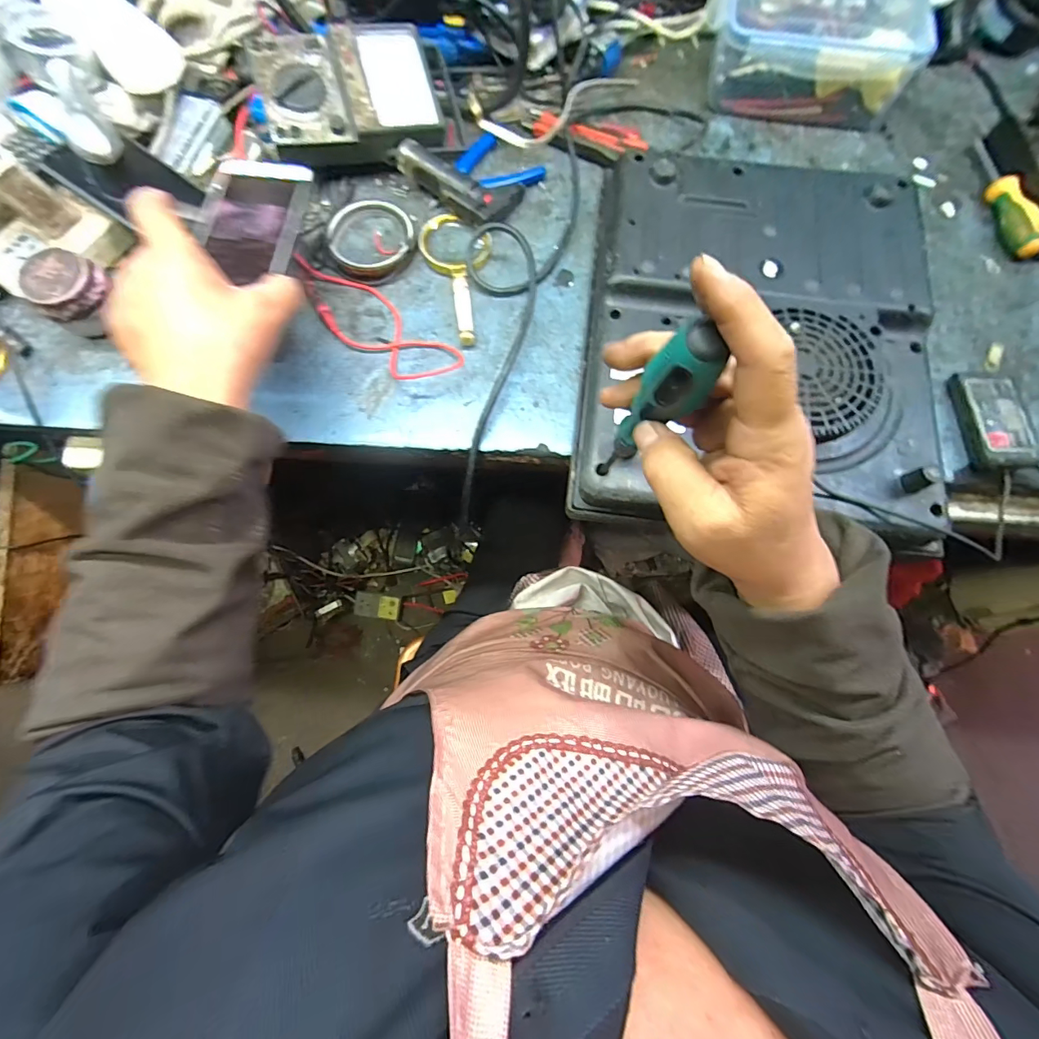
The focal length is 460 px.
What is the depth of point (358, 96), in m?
0.436
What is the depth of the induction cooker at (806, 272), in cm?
39.7
